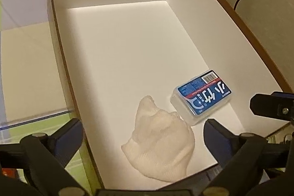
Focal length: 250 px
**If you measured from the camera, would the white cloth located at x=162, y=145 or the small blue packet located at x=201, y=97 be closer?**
white cloth

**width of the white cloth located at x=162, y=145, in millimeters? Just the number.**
77

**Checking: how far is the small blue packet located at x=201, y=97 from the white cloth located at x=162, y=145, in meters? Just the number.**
0.102

